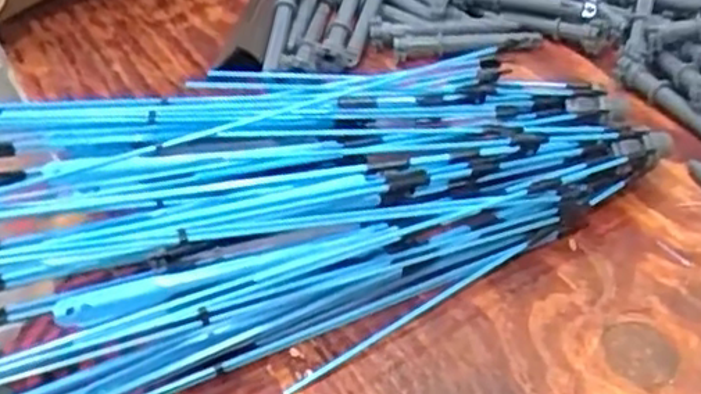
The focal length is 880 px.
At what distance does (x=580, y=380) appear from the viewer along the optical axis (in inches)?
14.52

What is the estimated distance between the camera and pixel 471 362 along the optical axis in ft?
1.26

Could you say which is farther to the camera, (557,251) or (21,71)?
(21,71)

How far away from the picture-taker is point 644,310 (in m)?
0.40

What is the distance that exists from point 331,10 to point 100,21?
17.6 cm

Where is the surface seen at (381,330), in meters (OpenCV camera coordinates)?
(0.014, 0.061, 0.402)

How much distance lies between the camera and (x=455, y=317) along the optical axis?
40.5 cm

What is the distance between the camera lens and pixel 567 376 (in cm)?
37.1

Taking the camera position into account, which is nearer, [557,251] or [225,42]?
[557,251]

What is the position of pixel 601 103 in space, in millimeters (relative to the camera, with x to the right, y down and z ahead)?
(138, -52, 475)

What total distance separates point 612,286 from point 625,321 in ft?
0.07

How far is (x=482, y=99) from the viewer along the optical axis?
468 mm

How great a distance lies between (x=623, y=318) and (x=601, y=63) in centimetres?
22.2

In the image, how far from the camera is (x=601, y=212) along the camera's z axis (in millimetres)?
442

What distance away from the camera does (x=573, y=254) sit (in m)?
0.43

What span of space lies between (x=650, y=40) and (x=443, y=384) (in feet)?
0.89

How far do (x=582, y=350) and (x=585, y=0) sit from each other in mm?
276

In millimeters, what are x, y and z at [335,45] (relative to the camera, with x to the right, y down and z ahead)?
(-9, -98, 577)

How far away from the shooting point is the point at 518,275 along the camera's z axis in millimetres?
422

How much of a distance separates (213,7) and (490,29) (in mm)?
212
